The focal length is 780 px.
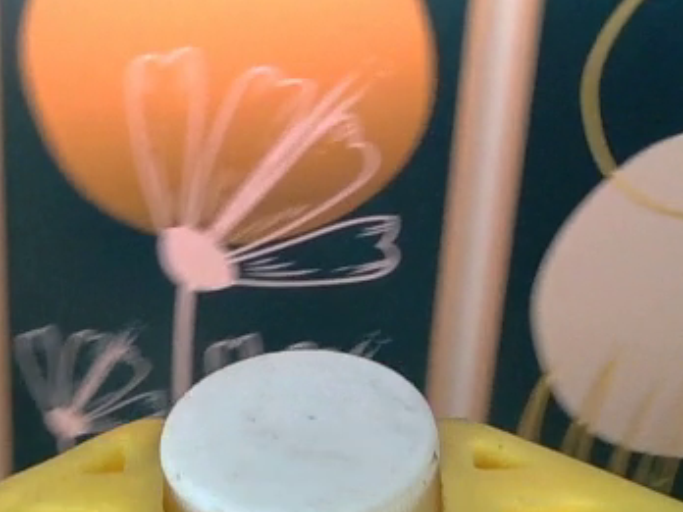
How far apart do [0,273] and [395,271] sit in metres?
0.275

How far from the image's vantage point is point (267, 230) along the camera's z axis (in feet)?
1.738

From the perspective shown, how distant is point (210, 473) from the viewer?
0.257 ft

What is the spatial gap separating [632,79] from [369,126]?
0.174 m

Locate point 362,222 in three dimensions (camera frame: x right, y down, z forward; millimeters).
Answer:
(13, -24, 532)

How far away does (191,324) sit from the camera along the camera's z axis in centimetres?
54.9

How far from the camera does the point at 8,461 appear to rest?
22.69 inches

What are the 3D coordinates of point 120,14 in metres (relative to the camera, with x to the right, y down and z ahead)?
(-0.141, -0.154, 0.475)

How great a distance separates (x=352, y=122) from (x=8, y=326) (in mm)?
282

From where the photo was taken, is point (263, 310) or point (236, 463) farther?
point (263, 310)

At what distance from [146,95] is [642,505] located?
465 mm

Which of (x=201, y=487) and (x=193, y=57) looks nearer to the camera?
(x=201, y=487)

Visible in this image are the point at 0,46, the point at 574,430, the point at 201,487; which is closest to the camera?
the point at 201,487

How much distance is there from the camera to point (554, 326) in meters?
0.567

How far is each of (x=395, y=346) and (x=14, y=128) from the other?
0.302 m

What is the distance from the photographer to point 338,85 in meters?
0.499

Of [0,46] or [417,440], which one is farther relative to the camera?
[0,46]

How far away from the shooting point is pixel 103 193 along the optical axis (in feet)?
1.685

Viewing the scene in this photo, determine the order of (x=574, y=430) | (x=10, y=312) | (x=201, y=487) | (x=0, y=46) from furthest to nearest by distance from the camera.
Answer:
(x=574, y=430), (x=10, y=312), (x=0, y=46), (x=201, y=487)

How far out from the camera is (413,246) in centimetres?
54.0

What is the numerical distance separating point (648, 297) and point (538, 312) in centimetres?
7.7

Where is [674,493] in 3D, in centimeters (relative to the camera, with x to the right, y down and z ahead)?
(24.9, 17.7, 62.0)

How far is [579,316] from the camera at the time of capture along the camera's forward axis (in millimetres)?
566
